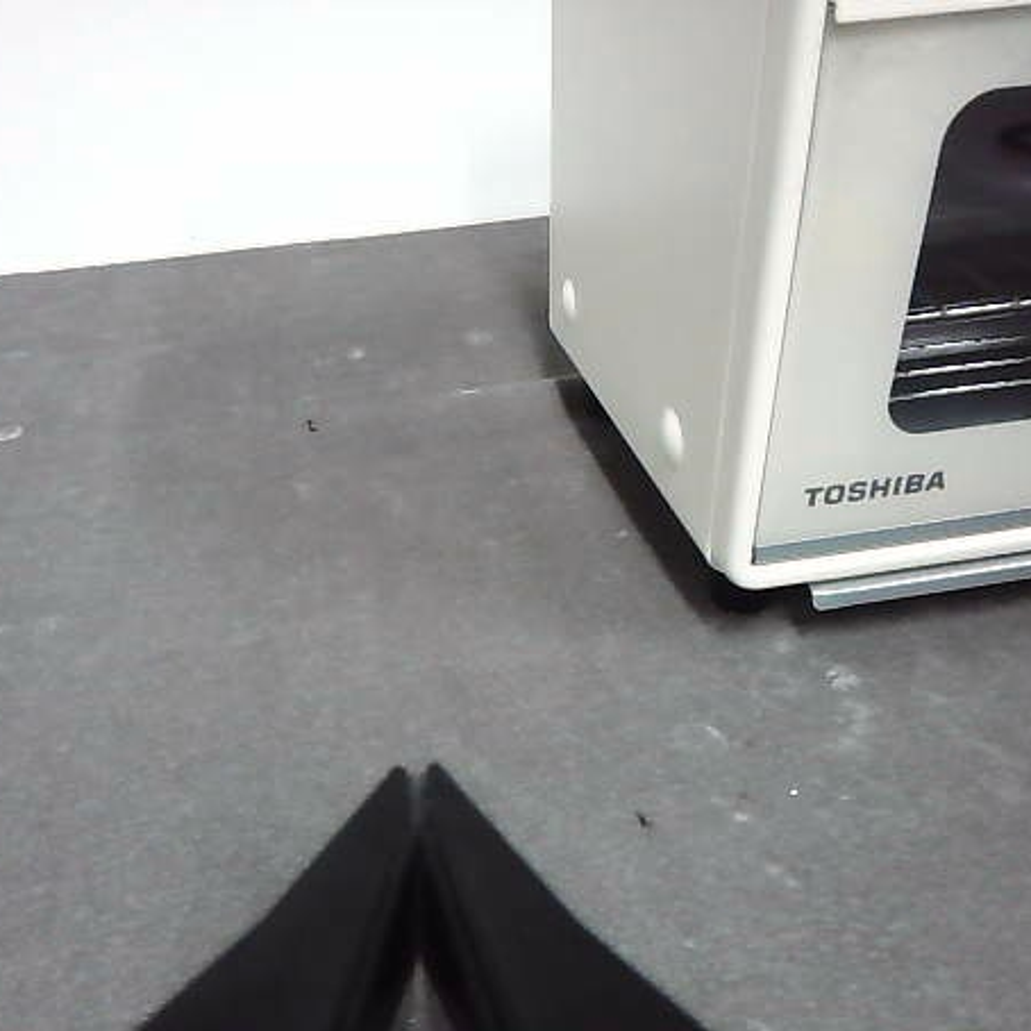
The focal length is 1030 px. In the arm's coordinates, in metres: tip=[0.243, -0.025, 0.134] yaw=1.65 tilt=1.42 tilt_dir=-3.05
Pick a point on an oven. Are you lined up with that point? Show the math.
Oven: at (857, 298)
Where the gripper would land if lowered vertically: below the picture
Gap right in the picture ≈ 0.107 m
Gap up in the picture ≈ 0.159 m
Picture right, in the arm's axes = (cos(yaw), sin(yaw)) = (cos(1.65), sin(1.65)) = (-0.079, 0.997)
Picture up, in the arm's axes = (-sin(yaw), cos(yaw)) = (-0.997, -0.079)
Move = gap right · picture right + gap up · picture up = 0.107 · (-0.079, 0.997) + 0.159 · (-0.997, -0.079) = (-0.167, 0.094) m
New position = tip + move = (0.243, -0.025) + (-0.167, 0.094) = (0.076, 0.069) m
Length of the move = √((-0.167)² + 0.094²) = 0.192 m
Lined up (within 0.02 m)? 0.192 ≥ 0.02, so no
